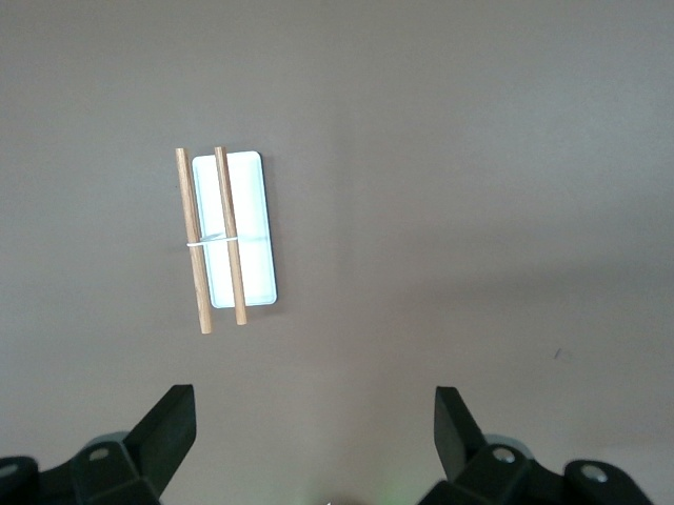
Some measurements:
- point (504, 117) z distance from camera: 608mm.
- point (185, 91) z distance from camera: 620mm.
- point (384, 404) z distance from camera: 673mm.
